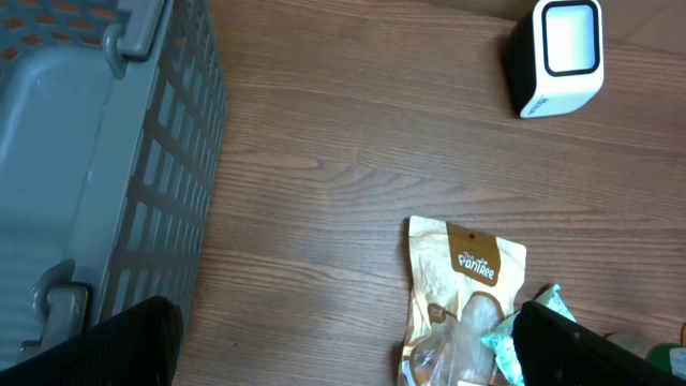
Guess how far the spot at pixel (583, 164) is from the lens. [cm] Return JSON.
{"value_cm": 45.9}
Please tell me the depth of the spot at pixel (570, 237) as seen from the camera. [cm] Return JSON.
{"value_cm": 43.6}
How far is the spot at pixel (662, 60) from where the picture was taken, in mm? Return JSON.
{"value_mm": 506}
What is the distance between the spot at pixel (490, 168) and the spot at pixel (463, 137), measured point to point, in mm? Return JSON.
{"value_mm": 52}
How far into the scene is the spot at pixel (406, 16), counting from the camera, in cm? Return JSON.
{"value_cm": 48.0}
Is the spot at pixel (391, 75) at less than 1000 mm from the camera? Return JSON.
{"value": true}
